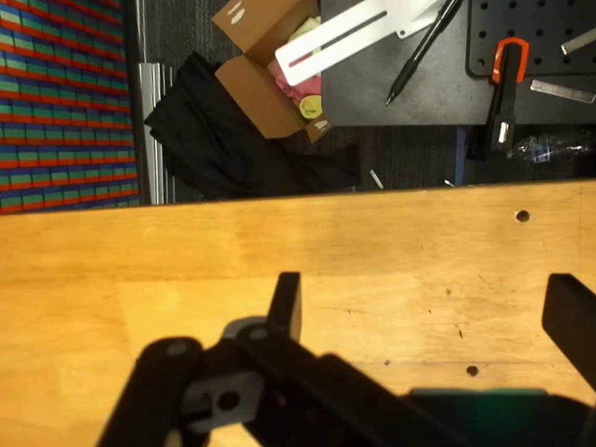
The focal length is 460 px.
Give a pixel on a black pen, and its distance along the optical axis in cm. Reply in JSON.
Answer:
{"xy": [420, 55], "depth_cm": 44.4}

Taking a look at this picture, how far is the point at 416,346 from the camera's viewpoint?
0.364 metres

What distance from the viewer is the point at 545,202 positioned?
0.321 metres

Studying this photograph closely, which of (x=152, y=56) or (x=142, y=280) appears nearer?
(x=142, y=280)

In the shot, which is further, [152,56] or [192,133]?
[152,56]

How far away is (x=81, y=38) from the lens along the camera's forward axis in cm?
113.2

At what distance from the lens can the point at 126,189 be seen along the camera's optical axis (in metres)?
1.310

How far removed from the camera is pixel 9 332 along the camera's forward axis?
0.480 metres

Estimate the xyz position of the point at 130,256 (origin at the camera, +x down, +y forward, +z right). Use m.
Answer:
(0.030, 0.426, -0.150)

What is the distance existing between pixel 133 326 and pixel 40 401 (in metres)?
0.144

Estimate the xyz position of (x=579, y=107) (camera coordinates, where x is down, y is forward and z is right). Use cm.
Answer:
(-11.2, 41.7, 27.1)

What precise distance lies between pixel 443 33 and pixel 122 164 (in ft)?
3.453

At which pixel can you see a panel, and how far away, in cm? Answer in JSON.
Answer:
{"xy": [33, 112], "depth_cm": 99.2}

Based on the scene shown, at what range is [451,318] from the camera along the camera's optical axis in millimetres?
353

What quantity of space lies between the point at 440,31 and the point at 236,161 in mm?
932

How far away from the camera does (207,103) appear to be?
130.1 cm

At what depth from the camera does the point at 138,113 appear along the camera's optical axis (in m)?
1.363

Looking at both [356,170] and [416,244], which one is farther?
[356,170]

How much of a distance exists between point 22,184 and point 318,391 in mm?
1040
